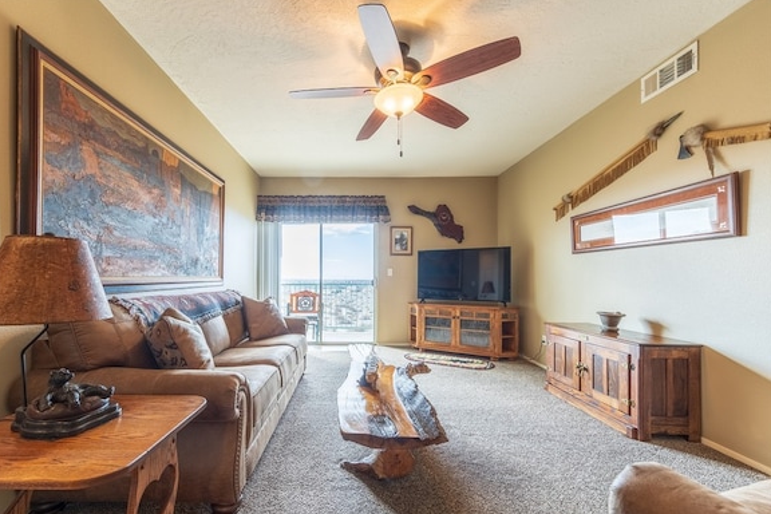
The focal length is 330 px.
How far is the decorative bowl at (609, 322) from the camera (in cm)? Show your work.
Edges: (597, 314), (625, 314)
Actual size ~ 21.6 cm
Size in pixels = 625 - 597 = 28 px
Distance = focal length * actual size / size in pixels = 330 * 21.6 / 28 = 254.6 cm
